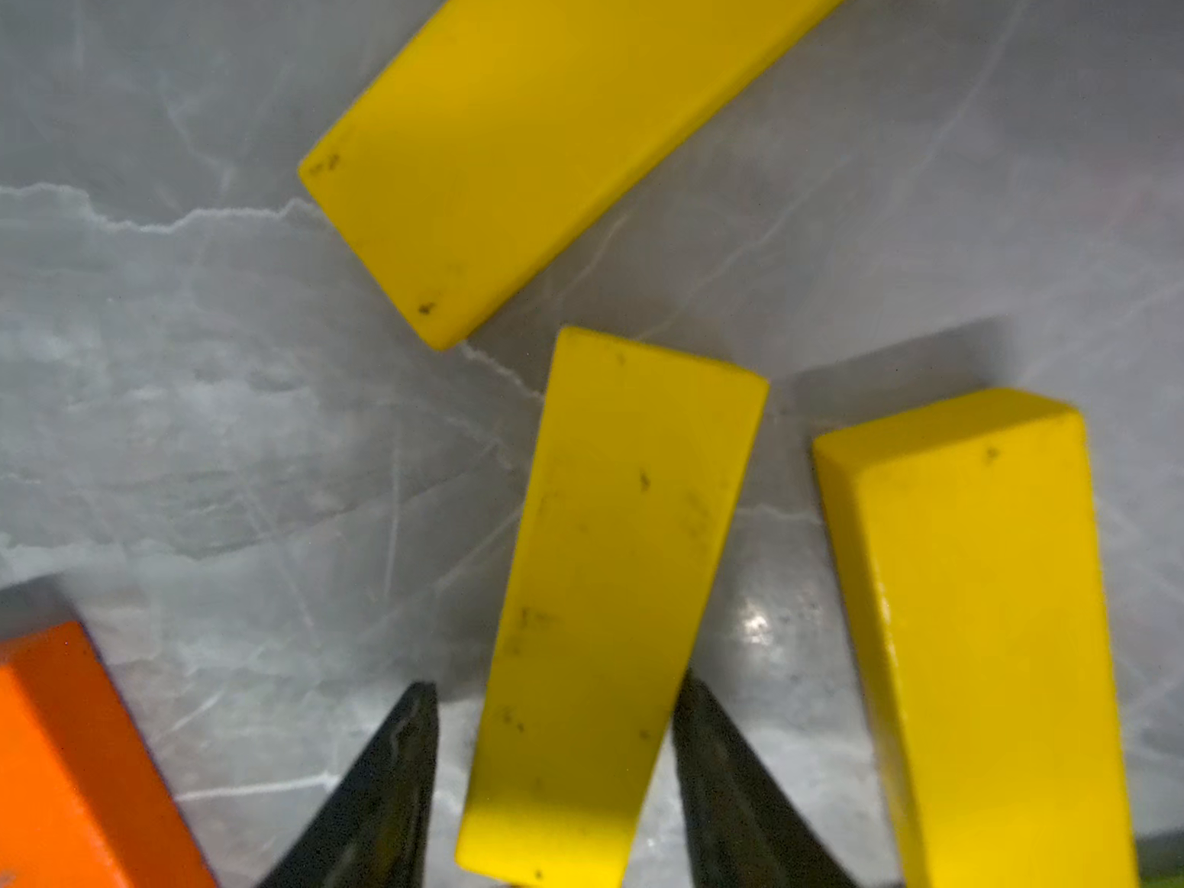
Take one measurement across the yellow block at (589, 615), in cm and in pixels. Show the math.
Actual span ~ 3.0 cm
Endpoints: (506, 596), (693, 641)
Apparent span = sqrt((693 - 506)**2 + (641 - 596)**2) = 192 px
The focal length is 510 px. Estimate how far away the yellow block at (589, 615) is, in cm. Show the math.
Depth = focal length * actual span / apparent span = 510 * 3.0 / 192 = 8.0 cm
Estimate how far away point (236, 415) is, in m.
0.093
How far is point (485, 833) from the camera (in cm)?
9.0
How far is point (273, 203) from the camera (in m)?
0.084
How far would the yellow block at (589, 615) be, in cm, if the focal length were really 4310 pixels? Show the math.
Depth = focal length * actual span / apparent span = 4310 * 3.0 / 192 = 67.3 cm
